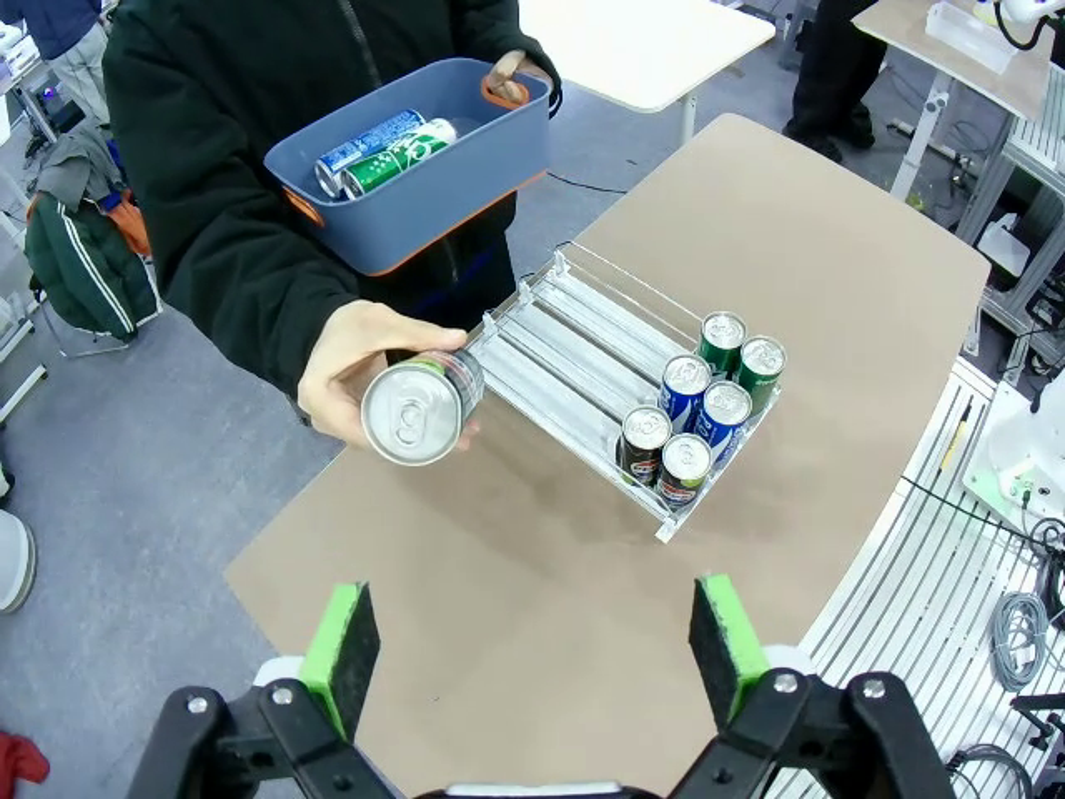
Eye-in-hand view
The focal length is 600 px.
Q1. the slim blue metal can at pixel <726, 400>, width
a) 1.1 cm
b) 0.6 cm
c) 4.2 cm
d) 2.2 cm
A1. c

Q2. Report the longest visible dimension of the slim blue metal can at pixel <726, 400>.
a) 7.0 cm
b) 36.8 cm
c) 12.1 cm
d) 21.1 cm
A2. a

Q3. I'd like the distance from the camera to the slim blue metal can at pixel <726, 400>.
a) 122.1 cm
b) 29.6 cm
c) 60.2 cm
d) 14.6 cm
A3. c

